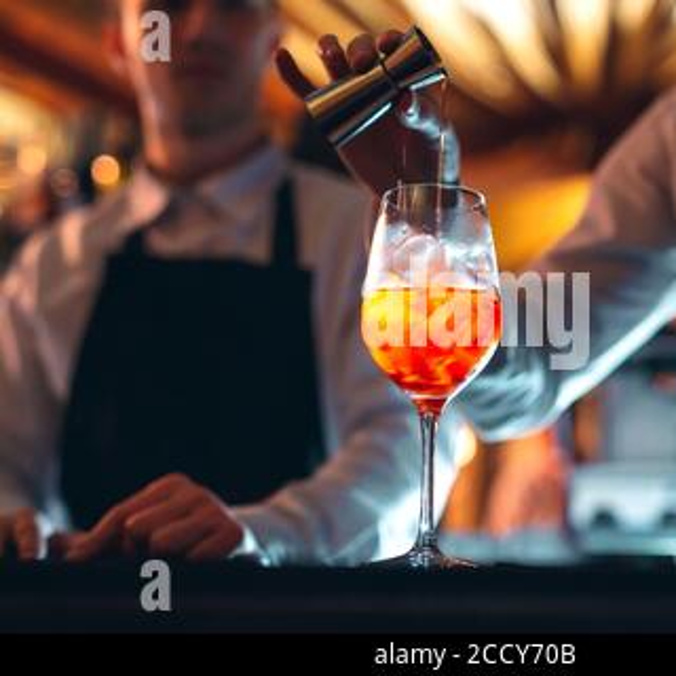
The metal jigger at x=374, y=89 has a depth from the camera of 1320 mm.
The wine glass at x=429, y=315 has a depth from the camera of 1251 mm.
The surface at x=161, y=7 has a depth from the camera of 1910 mm.
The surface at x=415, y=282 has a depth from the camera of 1243 mm.
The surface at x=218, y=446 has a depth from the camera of 1895 mm.
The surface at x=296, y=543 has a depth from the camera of 1694 mm.
